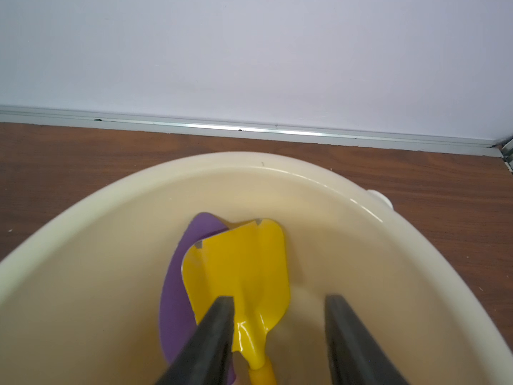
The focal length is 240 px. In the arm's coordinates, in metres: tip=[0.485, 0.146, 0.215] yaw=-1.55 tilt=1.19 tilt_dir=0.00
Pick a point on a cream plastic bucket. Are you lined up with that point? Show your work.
Cream plastic bucket: at (55, 320)
Where the gripper would land if lowered straight down: (263, 337)
Gap right in the image ~ -0.100 m
Gap up in the image ~ 0.000 m
Image right, in the arm's axes = (cos(yaw), sin(yaw)) = (cos(-1.55), sin(-1.55)) = (0.021, -1.000)
Image up, in the arm's axes = (-sin(yaw), cos(yaw)) = (1.000, 0.021)
Move = gap right * image right + gap up * image up = -0.100 * (0.021, -1.000) + 0.000 * (1.000, 0.021) = (-0.002, 0.100) m
New position = tip + move = (0.485, 0.146) + (-0.002, 0.100) = (0.483, 0.246) m
Distance to move = sqrt((-0.002)**2 + 0.100**2) = 0.100 m
Lined up (within 0.02 m)? 0.100 >= 0.02, so no
